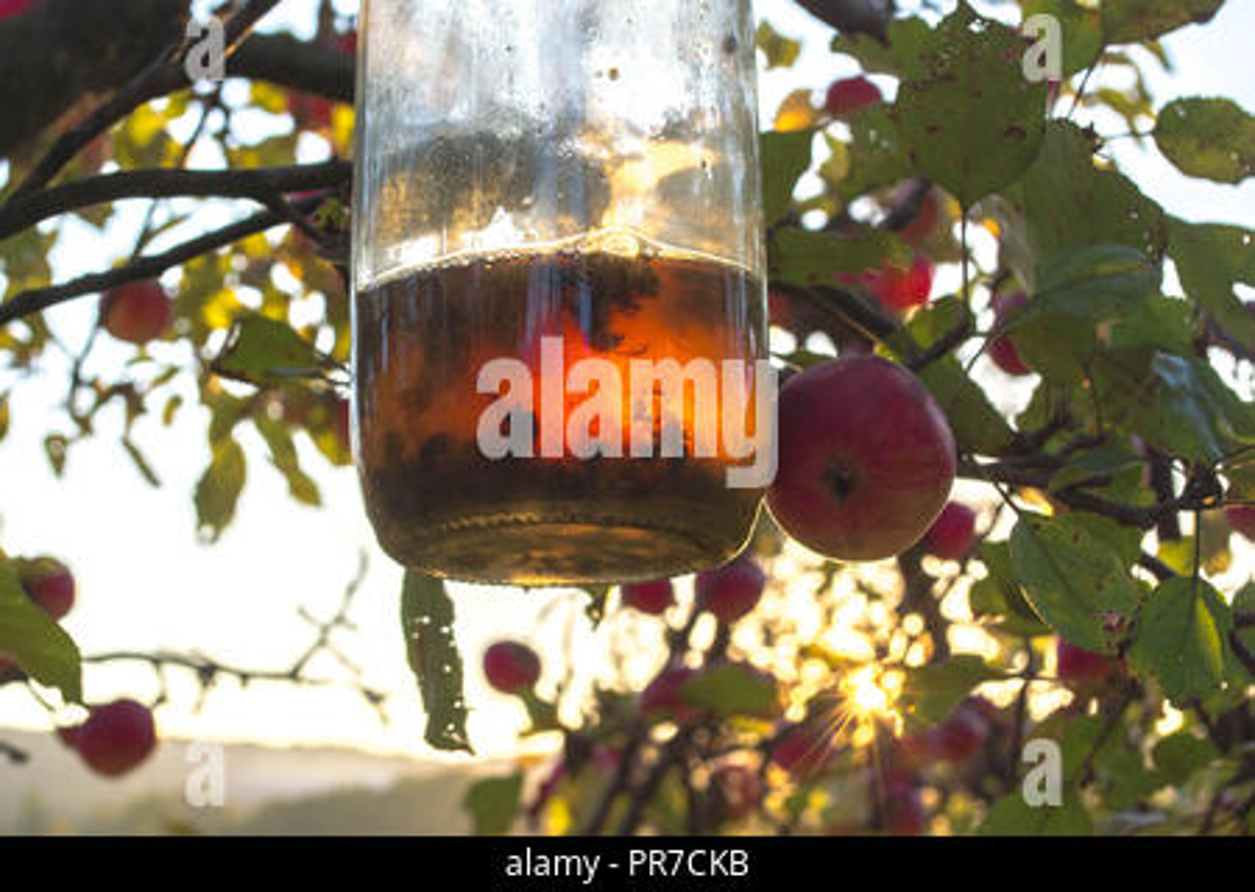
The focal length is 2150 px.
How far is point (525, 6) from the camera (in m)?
0.54
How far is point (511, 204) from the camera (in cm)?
52.5
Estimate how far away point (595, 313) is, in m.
0.50
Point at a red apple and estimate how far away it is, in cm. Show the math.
Position in the image: (860, 458)
Opposite edges: (857, 558), (863, 358)
Size in pixels = √((863 − 857)² + (558 − 358)²) = 200 px
True size ≈ 5.2 cm
Distance from the camera = focal length × true size ÷ size in pixels = 2150 × 5.2 ÷ 200 = 55.9 cm
